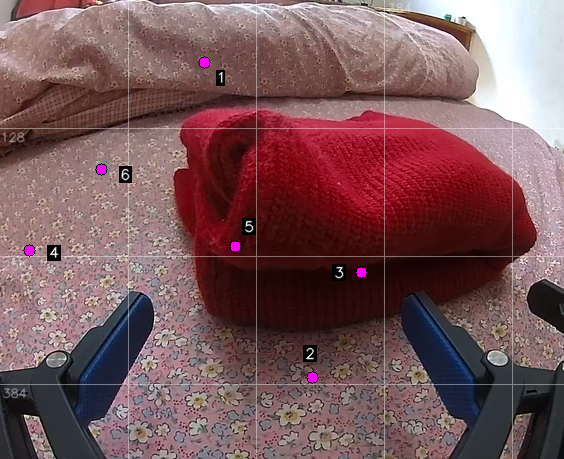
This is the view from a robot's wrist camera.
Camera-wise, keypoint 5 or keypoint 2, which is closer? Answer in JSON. {"answer": "keypoint 5"}
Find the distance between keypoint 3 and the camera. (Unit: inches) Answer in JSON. {"answer_in": 6.0}
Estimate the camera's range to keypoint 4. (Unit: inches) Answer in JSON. {"answer_in": 7.3}
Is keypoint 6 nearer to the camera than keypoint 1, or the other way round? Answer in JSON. {"answer": "keypoint 6"}
